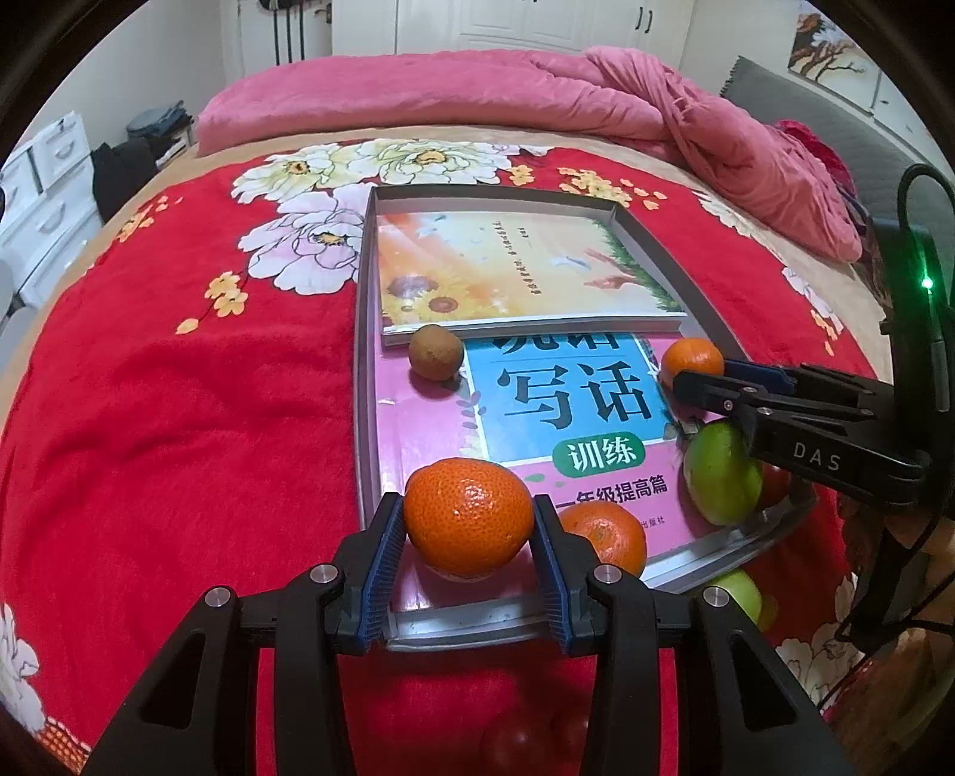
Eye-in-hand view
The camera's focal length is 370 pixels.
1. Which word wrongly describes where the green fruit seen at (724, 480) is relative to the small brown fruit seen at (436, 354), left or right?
left
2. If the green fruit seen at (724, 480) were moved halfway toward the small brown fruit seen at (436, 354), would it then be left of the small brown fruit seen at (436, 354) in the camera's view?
no
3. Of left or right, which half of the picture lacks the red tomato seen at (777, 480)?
left
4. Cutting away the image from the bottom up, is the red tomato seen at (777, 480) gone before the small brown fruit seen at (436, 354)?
yes
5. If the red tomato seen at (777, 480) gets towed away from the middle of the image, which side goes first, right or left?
right
